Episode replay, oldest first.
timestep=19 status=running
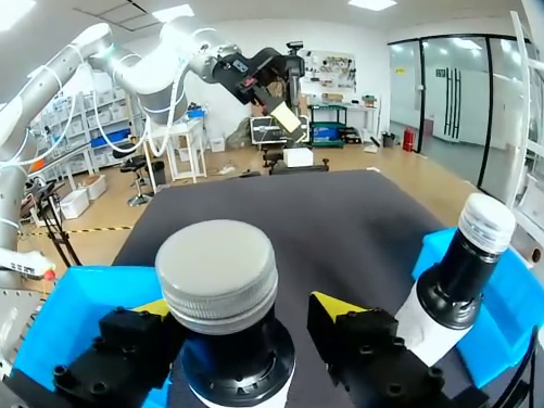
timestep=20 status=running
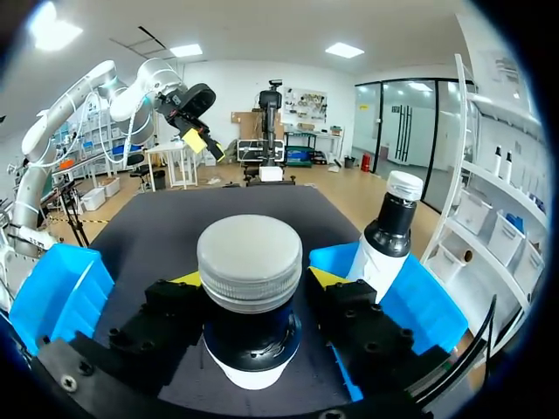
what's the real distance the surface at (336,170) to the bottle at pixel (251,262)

Roughly 13.3 feet in a straight line.

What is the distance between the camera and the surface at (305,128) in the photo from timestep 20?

About 13.7 feet.

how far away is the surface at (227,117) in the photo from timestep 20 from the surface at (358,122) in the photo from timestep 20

That's roughly 10.9 feet.

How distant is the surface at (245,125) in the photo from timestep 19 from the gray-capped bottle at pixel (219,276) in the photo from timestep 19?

It comes to 13.8 feet.

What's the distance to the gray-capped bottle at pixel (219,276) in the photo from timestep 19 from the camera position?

Its depth is about 0.2 feet.

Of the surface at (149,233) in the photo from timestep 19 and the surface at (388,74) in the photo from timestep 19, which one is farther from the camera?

The surface at (388,74) in the photo from timestep 19 is deeper.

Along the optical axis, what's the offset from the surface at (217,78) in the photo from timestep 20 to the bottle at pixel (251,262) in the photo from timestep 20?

Close to -10.8 feet.

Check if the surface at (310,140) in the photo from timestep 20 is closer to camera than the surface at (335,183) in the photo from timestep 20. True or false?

false

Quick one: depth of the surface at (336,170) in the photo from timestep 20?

12.4 feet.

